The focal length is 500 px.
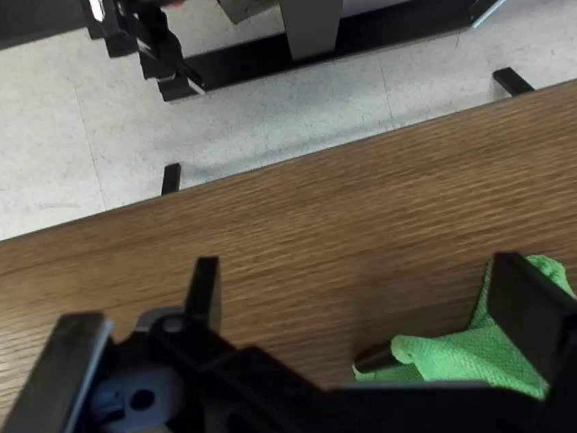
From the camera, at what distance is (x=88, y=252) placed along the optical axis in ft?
1.028

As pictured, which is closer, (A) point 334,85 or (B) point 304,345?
(B) point 304,345

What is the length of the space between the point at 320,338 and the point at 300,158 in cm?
11.1

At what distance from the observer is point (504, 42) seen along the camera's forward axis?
0.998 metres

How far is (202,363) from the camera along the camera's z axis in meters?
0.103

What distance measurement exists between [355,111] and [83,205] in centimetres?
62.8

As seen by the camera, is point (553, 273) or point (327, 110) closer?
point (553, 273)

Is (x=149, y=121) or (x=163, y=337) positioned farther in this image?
(x=149, y=121)

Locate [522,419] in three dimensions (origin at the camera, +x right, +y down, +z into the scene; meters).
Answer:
(0.044, 0.038, 0.094)

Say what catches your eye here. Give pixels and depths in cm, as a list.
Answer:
- green towel [476,353]: 28.8 cm

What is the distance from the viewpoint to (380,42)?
0.980 meters

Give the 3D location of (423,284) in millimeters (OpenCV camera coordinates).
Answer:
(81, 41, 300)

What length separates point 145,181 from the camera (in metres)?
1.087

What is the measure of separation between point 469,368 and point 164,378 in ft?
0.749

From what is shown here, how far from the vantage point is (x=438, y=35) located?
0.975 m

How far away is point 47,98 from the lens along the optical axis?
1.085 metres

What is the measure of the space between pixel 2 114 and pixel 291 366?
106.0cm

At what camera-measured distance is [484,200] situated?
0.292m
